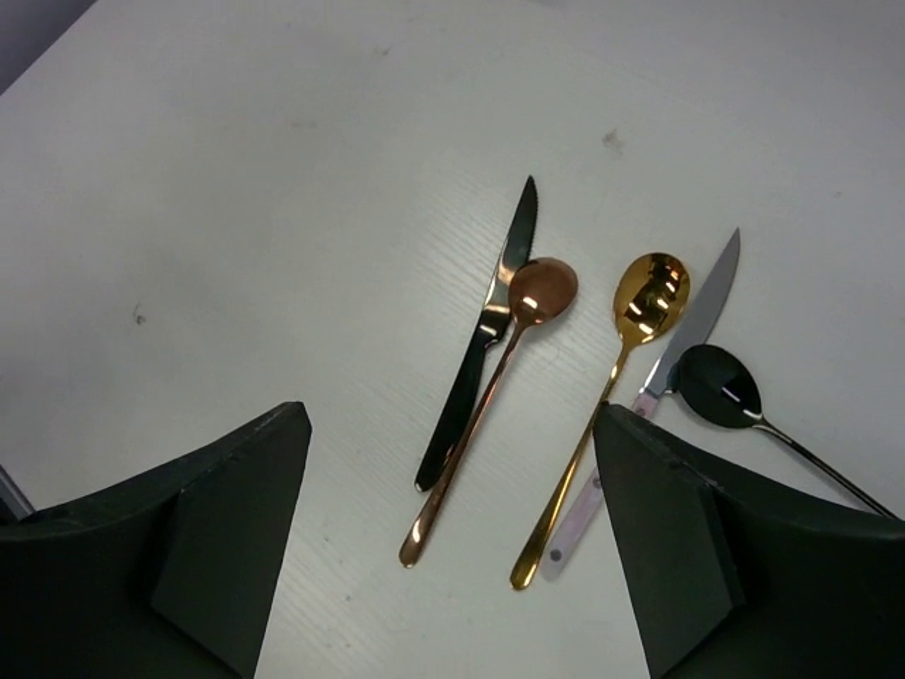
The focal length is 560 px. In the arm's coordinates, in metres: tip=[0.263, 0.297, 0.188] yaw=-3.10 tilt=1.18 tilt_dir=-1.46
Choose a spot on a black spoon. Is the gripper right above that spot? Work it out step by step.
Black spoon: at (714, 385)
Going straight down, the gripper lands at: (505, 473)
Offset right in the image ≈ 0.117 m
Offset up in the image ≈ 0.043 m
Image right, in the arm's axes = (cos(yaw), sin(yaw)) = (cos(-3.10), sin(-3.10)) = (-0.999, -0.042)
Image up, in the arm's axes = (-sin(yaw), cos(yaw)) = (0.042, -0.999)
Move = offset right × image right + offset up × image up = 0.117 × (-0.999, -0.042) + 0.043 × (0.042, -0.999) = (-0.115, -0.048) m
Target = tip + move = (0.263, 0.297) + (-0.115, -0.048) = (0.148, 0.249) m
Length of the move = √((-0.115)² + (-0.048)²) = 0.125 m
Lined up (within 0.02 m)? 0.125 ≥ 0.02, so no
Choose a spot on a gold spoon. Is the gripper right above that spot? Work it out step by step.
Gold spoon: at (580, 453)
Going straight down, the gripper lands at: (505, 473)
Offset right in the image ≈ 0.043 m
Offset up in the image ≈ 0.010 m
Image right, in the arm's axes = (cos(yaw), sin(yaw)) = (cos(-3.10), sin(-3.10)) = (-0.999, -0.042)
Image up, in the arm's axes = (-sin(yaw), cos(yaw)) = (0.042, -0.999)
Move = offset right × image right + offset up × image up = 0.043 × (-0.999, -0.042) + 0.010 × (0.042, -0.999) = (-0.043, -0.012) m
Target = tip + move = (0.263, 0.297) + (-0.043, -0.012) = (0.220, 0.285) m
Length of the move = √((-0.043)² + (-0.012)²) = 0.045 m
Lined up (within 0.02 m)? 0.045 ≥ 0.02, so no
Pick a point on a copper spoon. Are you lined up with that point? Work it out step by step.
Copper spoon: at (543, 289)
Going straight down, the gripper lands at: (505, 473)
Offset right in the image ≈ 0.028 m
Offset up in the image ≈ 0.108 m
Image right, in the arm's axes = (cos(yaw), sin(yaw)) = (cos(-3.10), sin(-3.10)) = (-0.999, -0.042)
Image up, in the arm's axes = (-sin(yaw), cos(yaw)) = (0.042, -0.999)
Move = offset right × image right + offset up × image up = 0.028 × (-0.999, -0.042) + 0.108 × (0.042, -0.999) = (-0.023, -0.109) m
Target = tip + move = (0.263, 0.297) + (-0.023, -0.109) = (0.240, 0.188) m
Length of the move = √((-0.023)² + (-0.109)²) = 0.111 m
Lined up (within 0.02 m)? 0.111 ≥ 0.02, so no
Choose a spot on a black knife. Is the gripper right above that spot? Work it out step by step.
Black knife: at (488, 340)
Going straight down, the gripper lands at: (505, 473)
Offset right in the image ≈ -0.008 m
Offset up in the image ≈ 0.080 m
Image right, in the arm's axes = (cos(yaw), sin(yaw)) = (cos(-3.10), sin(-3.10)) = (-0.999, -0.042)
Image up, in the arm's axes = (-sin(yaw), cos(yaw)) = (0.042, -0.999)
Move = offset right × image right + offset up × image up = -0.008 × (-0.999, -0.042) + 0.080 × (0.042, -0.999) = (0.011, -0.080) m
Target = tip + move = (0.263, 0.297) + (0.011, -0.080) = (0.274, 0.217) m
Length of the move = √(0.011² + (-0.080)²) = 0.081 m
Lined up (within 0.02 m)? 0.081 ≥ 0.02, so no
